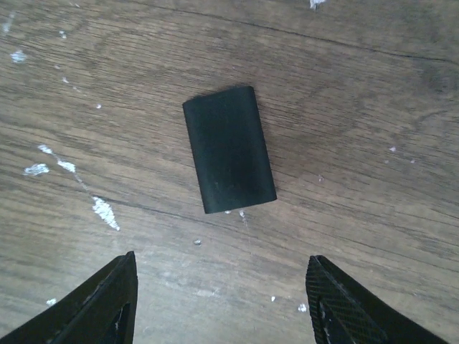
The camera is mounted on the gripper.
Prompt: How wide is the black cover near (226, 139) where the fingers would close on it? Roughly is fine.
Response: From the image, the width of the black cover near (226, 139) is estimated at 4 cm.

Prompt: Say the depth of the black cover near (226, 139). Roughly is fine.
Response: In this image, the depth of the black cover near (226, 139) is roughly 15 cm.

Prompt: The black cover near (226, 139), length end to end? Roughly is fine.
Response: Based on the photo, the length of the black cover near (226, 139) is estimated at 6 cm.

